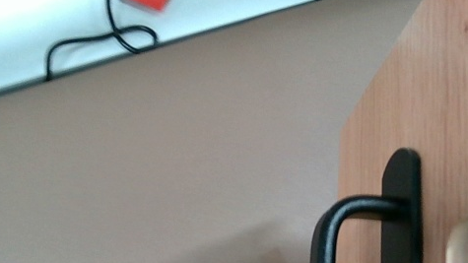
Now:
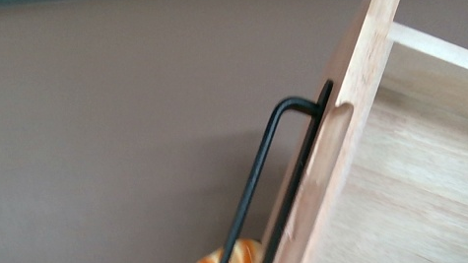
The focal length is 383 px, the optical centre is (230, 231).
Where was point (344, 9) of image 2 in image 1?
[292, 53]
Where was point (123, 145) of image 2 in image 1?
out of view
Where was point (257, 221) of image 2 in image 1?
out of view
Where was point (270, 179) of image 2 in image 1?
out of view
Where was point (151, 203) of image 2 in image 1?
out of view
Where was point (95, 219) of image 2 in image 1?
out of view
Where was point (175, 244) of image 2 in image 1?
out of view
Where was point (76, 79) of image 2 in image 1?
out of view
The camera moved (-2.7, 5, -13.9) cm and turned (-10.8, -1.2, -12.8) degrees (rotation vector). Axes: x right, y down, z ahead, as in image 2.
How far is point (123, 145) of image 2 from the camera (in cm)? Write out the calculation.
In image 1: out of view, so can't triangulate
Depth by eye ~ 52.7 cm
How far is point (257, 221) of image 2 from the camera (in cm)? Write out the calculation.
In image 1: out of view, so can't triangulate
Depth by eye ~ 53.3 cm
